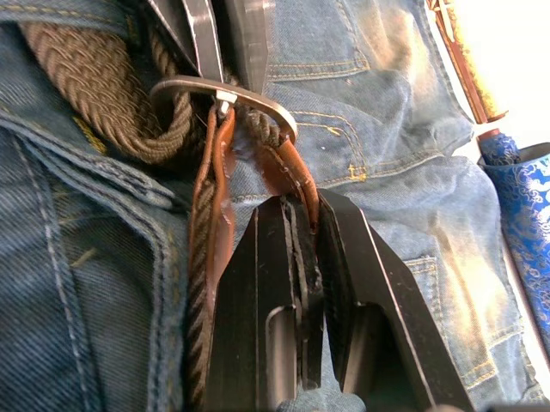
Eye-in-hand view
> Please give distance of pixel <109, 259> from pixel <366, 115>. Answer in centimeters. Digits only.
18.0
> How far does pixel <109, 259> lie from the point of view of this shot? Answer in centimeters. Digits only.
8.8
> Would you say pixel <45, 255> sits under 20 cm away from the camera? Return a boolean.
true
